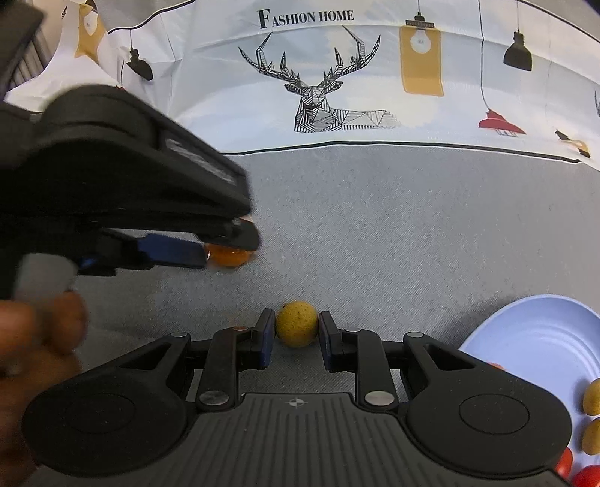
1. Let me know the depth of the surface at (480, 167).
23.1 centimetres
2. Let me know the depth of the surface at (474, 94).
30.1 centimetres
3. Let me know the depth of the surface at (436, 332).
15.7 centimetres
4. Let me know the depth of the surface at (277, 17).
27.7 centimetres
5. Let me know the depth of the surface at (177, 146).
7.5 centimetres
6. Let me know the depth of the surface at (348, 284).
18.5 centimetres
